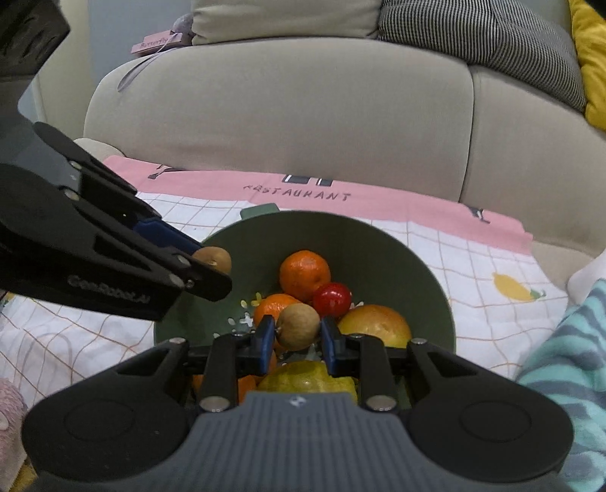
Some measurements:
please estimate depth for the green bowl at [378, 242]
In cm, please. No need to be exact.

About 23 cm

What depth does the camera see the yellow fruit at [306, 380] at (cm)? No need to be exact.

About 16 cm

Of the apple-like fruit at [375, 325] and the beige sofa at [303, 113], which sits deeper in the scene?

The beige sofa

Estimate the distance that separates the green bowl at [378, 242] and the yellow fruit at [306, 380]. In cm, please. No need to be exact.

About 12 cm

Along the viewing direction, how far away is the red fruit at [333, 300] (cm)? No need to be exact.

About 21 cm

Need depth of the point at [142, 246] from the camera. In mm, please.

About 104 mm

